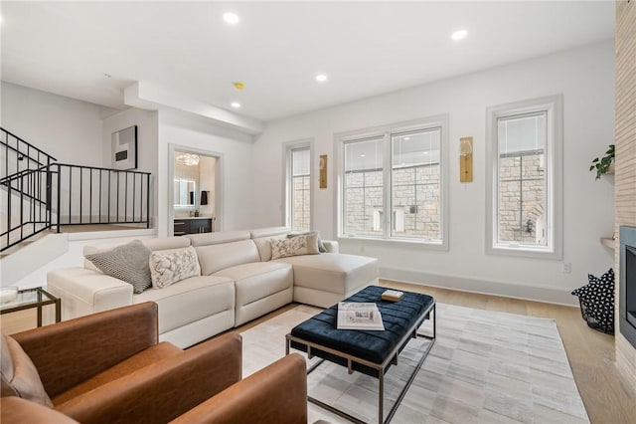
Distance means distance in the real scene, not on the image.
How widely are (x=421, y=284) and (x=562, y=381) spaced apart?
95.5 inches

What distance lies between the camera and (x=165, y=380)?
105cm

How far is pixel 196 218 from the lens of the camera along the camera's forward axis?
7.16m

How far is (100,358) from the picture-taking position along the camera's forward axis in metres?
1.39

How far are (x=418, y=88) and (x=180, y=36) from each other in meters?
3.29

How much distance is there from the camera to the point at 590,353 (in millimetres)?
2324

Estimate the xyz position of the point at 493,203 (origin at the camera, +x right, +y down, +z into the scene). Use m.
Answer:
(2.35, -0.11, 3.91)

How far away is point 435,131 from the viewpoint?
4449 mm

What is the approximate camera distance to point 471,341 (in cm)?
250

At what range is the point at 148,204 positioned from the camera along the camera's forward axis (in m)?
5.12

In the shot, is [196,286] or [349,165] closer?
[196,286]

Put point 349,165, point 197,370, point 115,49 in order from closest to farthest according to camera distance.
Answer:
1. point 197,370
2. point 115,49
3. point 349,165

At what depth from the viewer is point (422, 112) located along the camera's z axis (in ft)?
14.5

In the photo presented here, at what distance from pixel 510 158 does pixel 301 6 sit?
3202 mm

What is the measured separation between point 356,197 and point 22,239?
4739 millimetres

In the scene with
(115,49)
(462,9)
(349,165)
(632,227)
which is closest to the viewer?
(632,227)

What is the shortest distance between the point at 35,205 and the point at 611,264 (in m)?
7.96

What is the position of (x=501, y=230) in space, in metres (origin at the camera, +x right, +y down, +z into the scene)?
(2.48, 0.25, 3.95)

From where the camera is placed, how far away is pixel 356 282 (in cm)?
331

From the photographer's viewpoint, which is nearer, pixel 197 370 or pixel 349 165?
pixel 197 370

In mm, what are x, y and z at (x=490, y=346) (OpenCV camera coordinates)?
(1429, 1116, 2418)

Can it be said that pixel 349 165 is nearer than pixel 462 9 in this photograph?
No

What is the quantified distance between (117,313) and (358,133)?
14.3 feet
